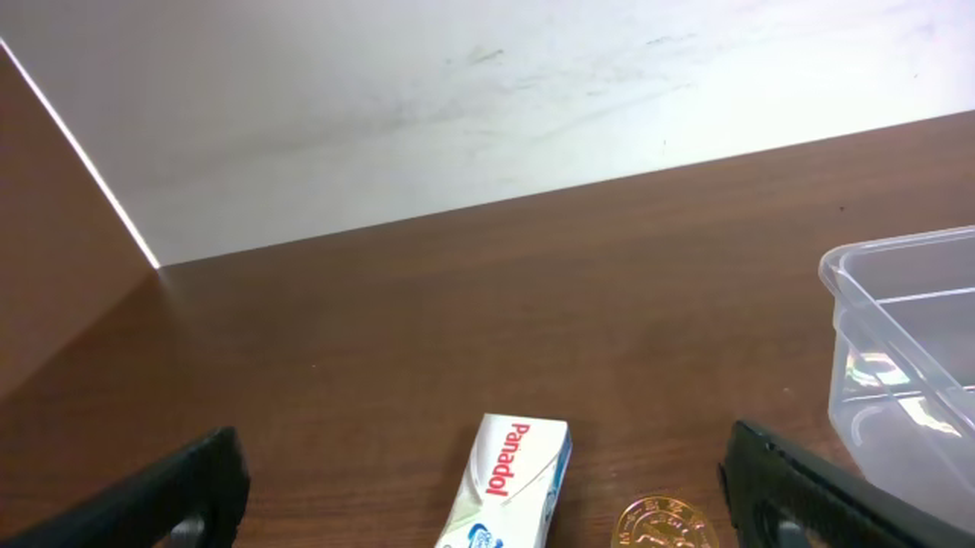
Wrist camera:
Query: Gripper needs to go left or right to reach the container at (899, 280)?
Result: Right
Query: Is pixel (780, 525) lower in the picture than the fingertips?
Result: Yes
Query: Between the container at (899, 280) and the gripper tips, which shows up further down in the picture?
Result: The gripper tips
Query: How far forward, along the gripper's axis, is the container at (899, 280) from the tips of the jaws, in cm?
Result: 13.5 cm
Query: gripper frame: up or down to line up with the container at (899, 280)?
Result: Down
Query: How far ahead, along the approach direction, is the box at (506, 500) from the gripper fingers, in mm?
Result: 94 mm
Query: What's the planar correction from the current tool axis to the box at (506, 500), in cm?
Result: Right by 0.9 cm, down by 12.9 cm
